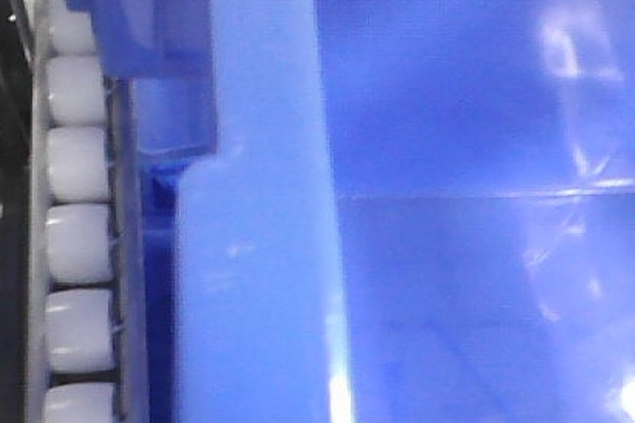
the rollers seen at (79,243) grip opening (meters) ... 0.02
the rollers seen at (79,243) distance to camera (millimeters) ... 291
